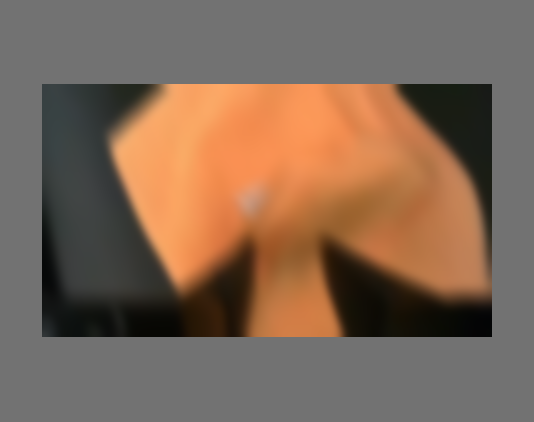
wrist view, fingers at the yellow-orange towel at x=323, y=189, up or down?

Up

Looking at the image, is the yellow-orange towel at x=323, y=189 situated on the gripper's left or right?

Right

